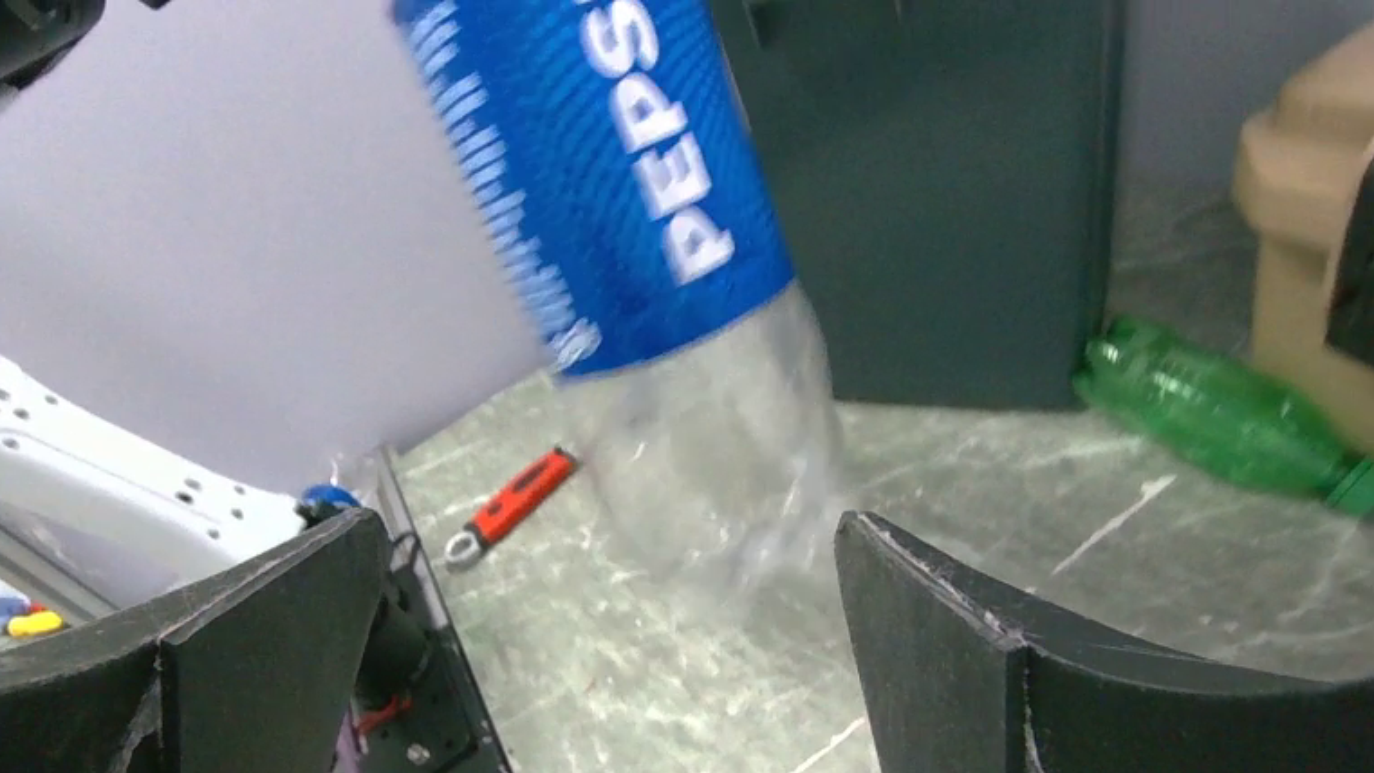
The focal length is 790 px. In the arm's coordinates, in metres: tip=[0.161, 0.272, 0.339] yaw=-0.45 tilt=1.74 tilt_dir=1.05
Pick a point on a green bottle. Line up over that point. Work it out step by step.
Green bottle: at (1225, 414)
Where the gripper would land: below the picture
Error right in the picture: about 0.256 m
Error up in the picture: about 0.242 m
Picture right, in the arm's axes = (cos(yaw), sin(yaw)) = (cos(-0.45), sin(-0.45)) = (0.900, -0.435)
Picture up, in the arm's axes = (-sin(yaw), cos(yaw)) = (0.435, 0.900)
Move = error right * picture right + error up * picture up = 0.256 * (0.900, -0.435) + 0.242 * (0.435, 0.900) = (0.336, 0.106) m
Goal = tip + move = (0.161, 0.272) + (0.336, 0.106) = (0.497, 0.378) m
Distance to move = sqrt(0.336^2 + 0.106^2) = 0.352 m
Already lined up (within 0.02 m)? 0.352 >= 0.02, so no
